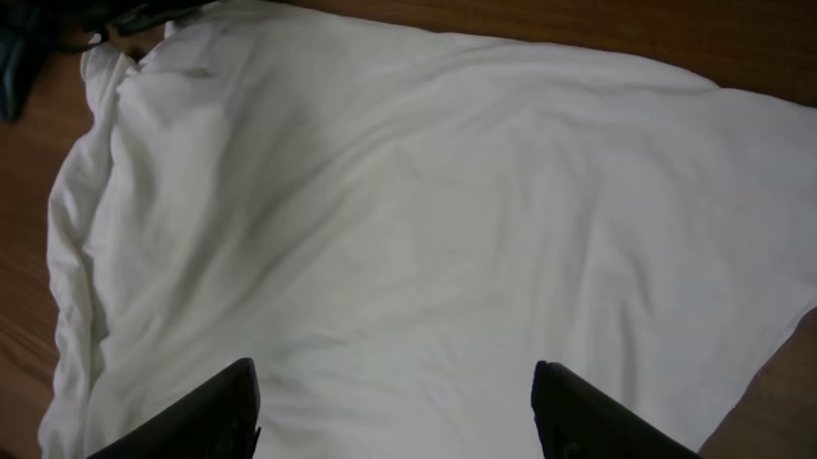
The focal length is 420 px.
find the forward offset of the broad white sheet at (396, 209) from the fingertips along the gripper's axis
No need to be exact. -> 10 in
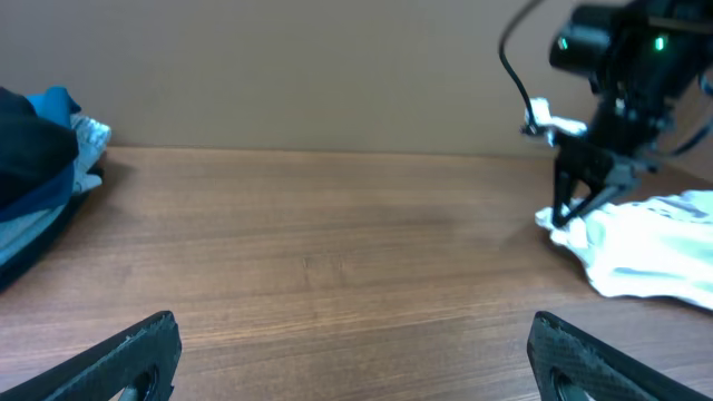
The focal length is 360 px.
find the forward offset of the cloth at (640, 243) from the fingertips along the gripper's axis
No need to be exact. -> 11 in
